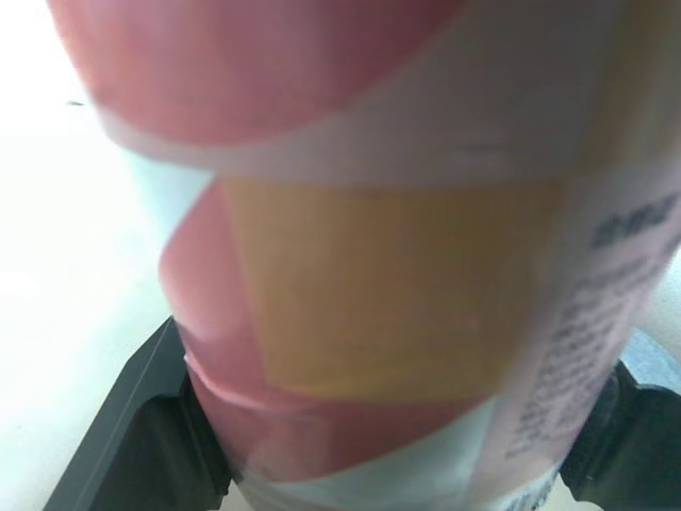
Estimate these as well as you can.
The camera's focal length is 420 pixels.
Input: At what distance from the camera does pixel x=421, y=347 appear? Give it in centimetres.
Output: 5.3 centimeters
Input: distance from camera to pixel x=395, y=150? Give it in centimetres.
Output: 4.2 centimeters
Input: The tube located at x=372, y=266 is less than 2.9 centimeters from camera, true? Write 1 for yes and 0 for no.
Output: 0
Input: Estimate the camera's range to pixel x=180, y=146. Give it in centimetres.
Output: 4.6 centimeters
